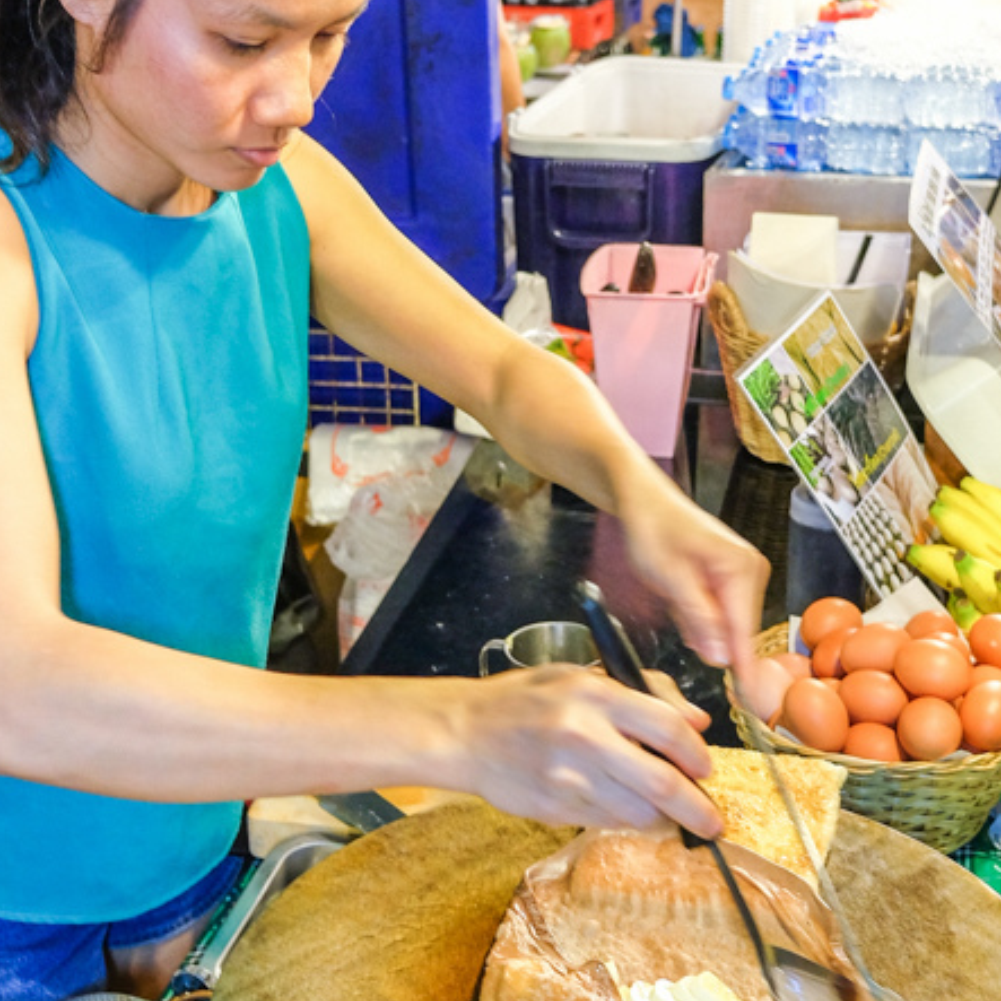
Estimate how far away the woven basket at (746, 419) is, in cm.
235.9
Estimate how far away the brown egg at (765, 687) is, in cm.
130.4
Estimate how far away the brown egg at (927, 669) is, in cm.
146.6
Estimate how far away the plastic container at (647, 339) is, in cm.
234.8
